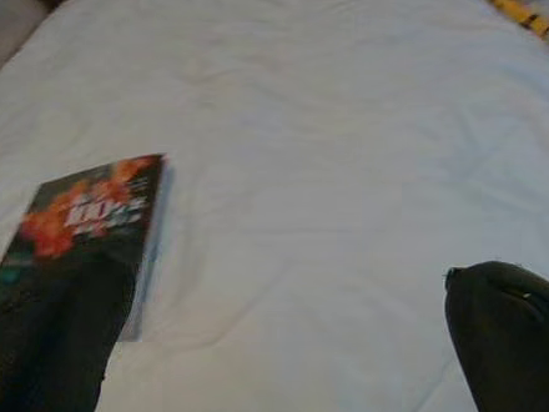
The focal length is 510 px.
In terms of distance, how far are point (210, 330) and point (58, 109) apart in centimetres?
49.2

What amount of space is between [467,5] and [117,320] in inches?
24.47

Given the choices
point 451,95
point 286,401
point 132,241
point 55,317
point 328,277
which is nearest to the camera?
point 55,317

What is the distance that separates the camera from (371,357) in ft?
1.003

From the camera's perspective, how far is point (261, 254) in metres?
0.380

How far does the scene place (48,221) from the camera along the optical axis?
1.499 feet

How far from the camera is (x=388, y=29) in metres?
0.619

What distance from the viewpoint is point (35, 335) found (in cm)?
6.4

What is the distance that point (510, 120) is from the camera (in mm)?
427

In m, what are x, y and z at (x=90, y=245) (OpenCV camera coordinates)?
(-0.153, 0.033, 0.415)

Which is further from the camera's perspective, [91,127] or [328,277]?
[91,127]

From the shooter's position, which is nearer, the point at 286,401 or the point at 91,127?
the point at 286,401

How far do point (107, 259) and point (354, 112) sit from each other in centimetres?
43.1

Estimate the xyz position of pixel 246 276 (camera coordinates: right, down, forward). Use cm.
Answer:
(-2.1, 5.2, 36.7)

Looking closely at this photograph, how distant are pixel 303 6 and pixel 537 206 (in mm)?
504

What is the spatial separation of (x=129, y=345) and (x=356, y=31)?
0.468m

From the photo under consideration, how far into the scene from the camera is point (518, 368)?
78 mm

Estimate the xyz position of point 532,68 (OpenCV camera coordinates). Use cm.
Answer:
(22.6, -12.1, 47.3)

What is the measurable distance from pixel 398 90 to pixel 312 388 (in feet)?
1.040

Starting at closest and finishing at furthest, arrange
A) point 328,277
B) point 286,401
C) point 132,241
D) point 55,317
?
point 55,317, point 286,401, point 328,277, point 132,241

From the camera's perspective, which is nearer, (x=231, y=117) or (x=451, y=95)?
(x=451, y=95)

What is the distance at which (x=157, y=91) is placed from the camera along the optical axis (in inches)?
25.77

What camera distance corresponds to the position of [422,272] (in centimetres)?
33.7
